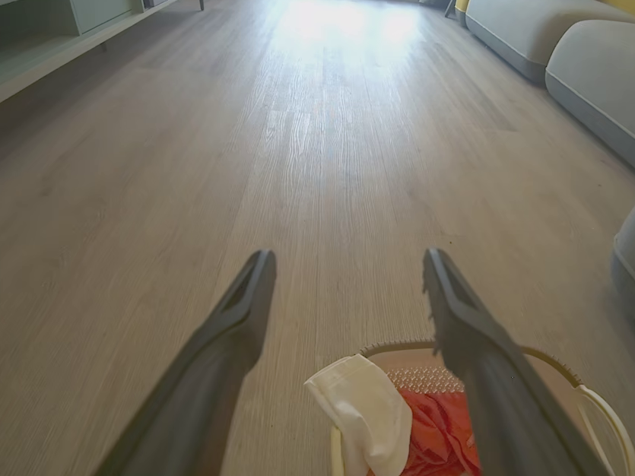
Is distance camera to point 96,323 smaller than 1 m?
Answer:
Yes
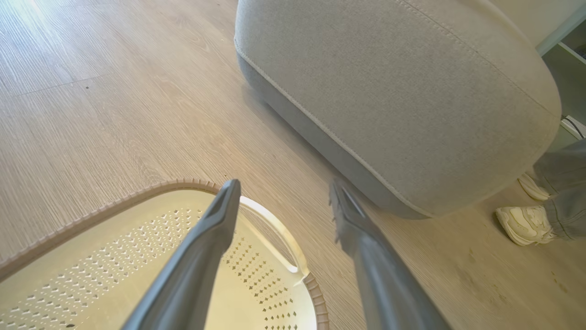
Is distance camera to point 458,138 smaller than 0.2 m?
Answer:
No
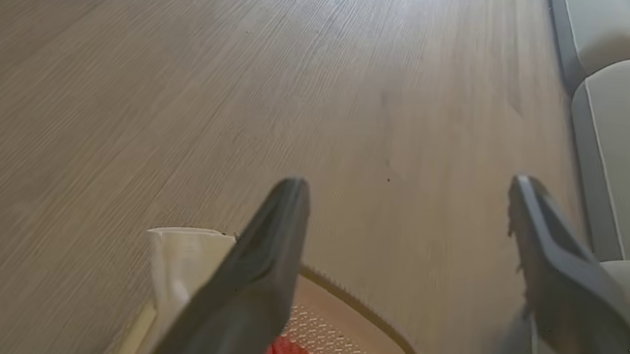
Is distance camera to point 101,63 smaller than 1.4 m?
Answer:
Yes
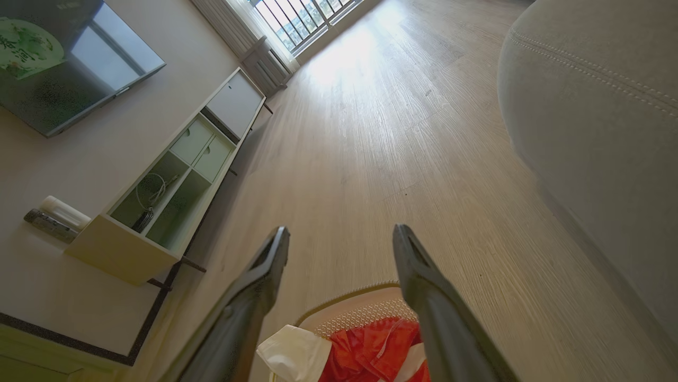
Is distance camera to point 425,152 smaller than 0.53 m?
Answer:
No
